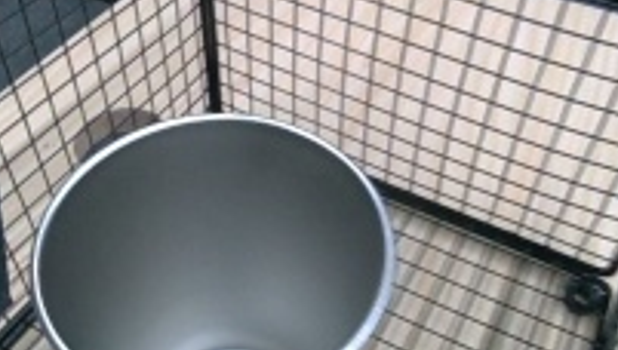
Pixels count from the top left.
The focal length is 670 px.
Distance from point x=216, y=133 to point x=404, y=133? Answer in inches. Just about 7.4 inches.
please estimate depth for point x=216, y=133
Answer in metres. 0.189 metres.
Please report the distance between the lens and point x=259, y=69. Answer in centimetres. Roughly 39.1 centimetres.
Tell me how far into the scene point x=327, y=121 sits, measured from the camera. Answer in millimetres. The camera is 364 millimetres from point x=327, y=121.
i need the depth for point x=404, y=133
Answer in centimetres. Its depth is about 36.0 centimetres.
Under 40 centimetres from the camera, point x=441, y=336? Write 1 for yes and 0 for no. 1
